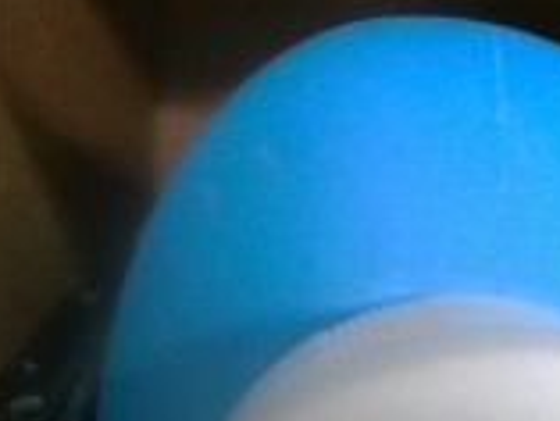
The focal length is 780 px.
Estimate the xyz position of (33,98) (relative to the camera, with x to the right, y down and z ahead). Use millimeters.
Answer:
(-36, -16, 114)

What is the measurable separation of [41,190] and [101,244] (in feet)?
0.116

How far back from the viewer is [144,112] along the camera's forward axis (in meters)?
0.193

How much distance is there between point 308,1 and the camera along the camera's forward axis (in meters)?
0.214

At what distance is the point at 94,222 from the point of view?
0.145 metres

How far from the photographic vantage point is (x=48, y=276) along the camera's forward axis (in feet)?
0.375

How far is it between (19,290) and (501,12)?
14.9cm

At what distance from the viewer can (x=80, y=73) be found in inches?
5.41

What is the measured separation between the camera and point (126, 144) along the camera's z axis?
0.175 meters

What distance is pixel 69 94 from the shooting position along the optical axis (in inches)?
5.16

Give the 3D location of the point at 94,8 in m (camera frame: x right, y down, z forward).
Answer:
(-0.034, -0.037, 0.146)

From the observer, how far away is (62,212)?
12.7 cm

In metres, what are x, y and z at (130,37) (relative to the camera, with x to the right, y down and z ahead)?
(-0.033, -0.038, 0.176)

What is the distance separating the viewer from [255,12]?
214 millimetres
